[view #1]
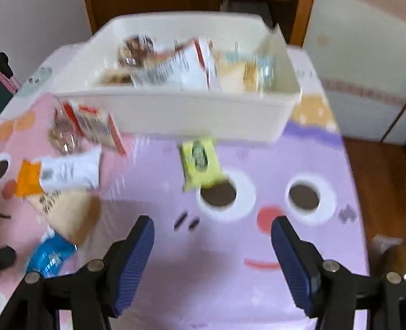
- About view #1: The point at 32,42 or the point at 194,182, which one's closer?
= point at 194,182
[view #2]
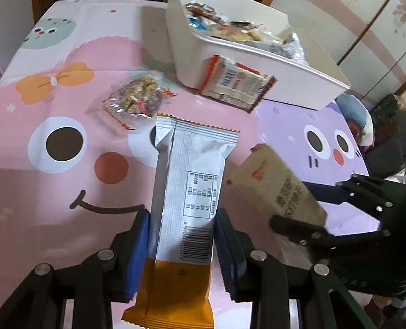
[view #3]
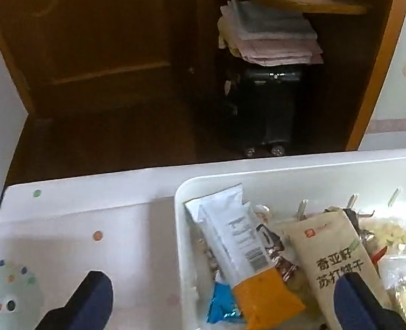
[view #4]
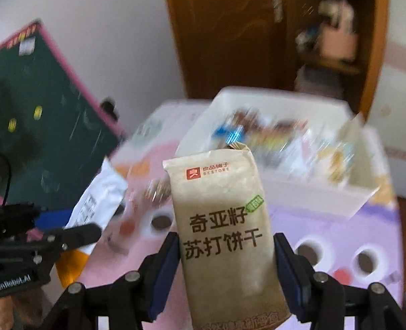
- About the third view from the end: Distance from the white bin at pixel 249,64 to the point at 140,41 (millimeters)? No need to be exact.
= 183
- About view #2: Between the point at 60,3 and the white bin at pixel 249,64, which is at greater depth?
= point at 60,3
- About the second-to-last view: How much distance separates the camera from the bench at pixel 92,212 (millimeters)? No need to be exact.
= 378
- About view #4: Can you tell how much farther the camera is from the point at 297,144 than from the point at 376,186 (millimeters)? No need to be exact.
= 78
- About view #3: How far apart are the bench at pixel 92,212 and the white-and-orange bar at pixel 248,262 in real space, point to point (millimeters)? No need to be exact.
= 207
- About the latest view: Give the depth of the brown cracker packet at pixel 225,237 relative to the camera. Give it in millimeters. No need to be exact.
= 105
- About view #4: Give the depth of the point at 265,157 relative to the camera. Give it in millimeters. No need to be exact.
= 303
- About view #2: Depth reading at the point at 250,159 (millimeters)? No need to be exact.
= 190
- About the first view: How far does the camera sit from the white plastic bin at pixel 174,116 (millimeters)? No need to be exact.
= 262
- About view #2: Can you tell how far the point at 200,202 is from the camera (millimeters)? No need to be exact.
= 113
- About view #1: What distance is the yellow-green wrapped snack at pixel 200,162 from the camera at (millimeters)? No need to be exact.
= 263
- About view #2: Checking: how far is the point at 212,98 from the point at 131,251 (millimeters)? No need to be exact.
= 242
